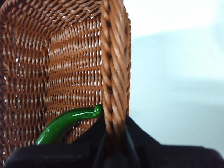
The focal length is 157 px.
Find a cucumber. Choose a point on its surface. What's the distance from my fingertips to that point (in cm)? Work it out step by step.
Where the fingertips would meet: pixel (115, 121), depth ≈ 12.3 cm
Cucumber: pixel (65, 124), depth ≈ 17.3 cm
Forward = object depth − fingertip depth = 17.3 − 12.3 = 5.0 cm
Right of the fingertips ≈ -5.5 cm
Down from the fingertips ≈ 1.5 cm
Distance = √(forward² + right² + down²) = √(5.0² + (-5.5)² + 1.5²) = 7.6 cm
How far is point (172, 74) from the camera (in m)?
0.306
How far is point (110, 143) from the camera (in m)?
0.098
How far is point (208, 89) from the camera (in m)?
0.271
